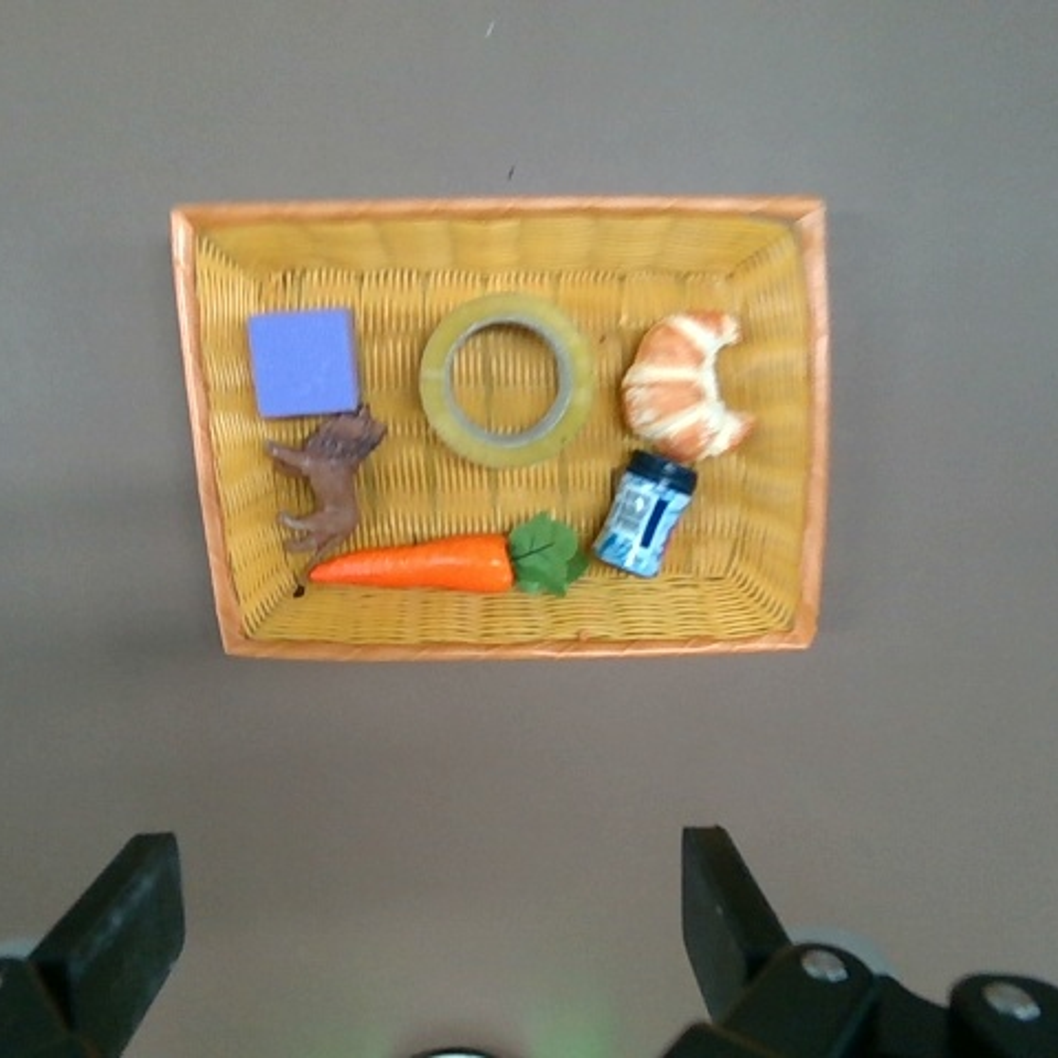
Which should you avoid if you want the smaller object, the yellow basket at (620, 263) or the purple block at (300, 351)?
[A] the purple block
[B] the yellow basket
=> [B] the yellow basket
If a slot were cut just big enough for the yellow basket at (620, 263) to pass through lying flat, could the purple block at (300, 351) also pass through it?
[A] yes
[B] no
=> [A] yes
Putting the tape into the spot the purple block at (300, 351) currently occupies means moving it which way in the image, left or right?
[A] left
[B] right
=> [A] left
To swap the croissant and the tape, which way should someone at the camera slide the croissant, left or right?
[A] left
[B] right
=> [A] left
